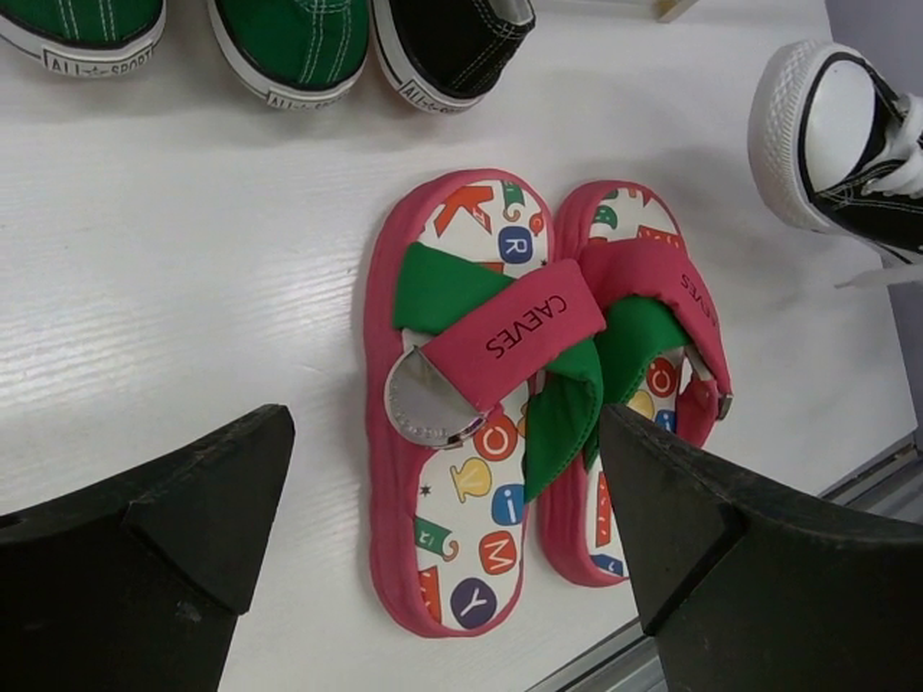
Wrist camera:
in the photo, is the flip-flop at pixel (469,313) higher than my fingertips yes
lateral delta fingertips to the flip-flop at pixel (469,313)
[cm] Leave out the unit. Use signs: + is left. -0.8
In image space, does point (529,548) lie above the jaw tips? no
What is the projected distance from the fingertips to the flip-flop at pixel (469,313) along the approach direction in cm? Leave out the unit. 10.3
